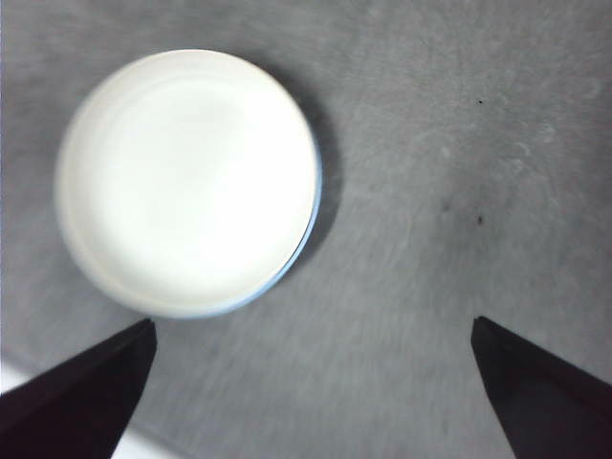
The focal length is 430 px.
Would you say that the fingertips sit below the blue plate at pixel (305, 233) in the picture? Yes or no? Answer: yes
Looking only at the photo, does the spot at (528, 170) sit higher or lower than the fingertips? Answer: higher
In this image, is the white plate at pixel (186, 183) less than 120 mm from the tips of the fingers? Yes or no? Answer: no
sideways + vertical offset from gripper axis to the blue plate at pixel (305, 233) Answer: left: 0.2 in and down: 1.6 in
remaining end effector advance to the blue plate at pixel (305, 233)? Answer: 7.0 in
